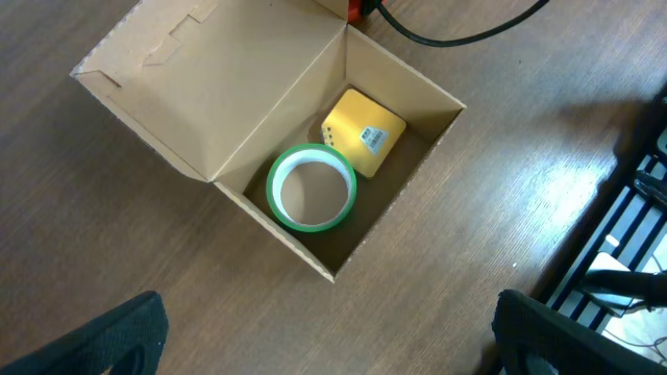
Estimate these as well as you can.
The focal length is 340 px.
the hollow green tape roll at (309, 152) horizontal offset from tool tip: left: 1.0in
lateral gap from the jaws to the yellow notepad at (362, 128): right: 1.2in
remaining stroke from the gripper tips to the yellow notepad at (362, 128): 11.8in
